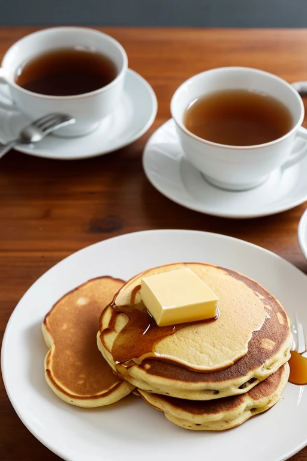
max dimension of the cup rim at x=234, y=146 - 95 millimetres
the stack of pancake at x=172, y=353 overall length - 136 millimetres
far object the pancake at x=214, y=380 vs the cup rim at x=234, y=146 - the cup rim
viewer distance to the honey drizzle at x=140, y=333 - 443 millimetres
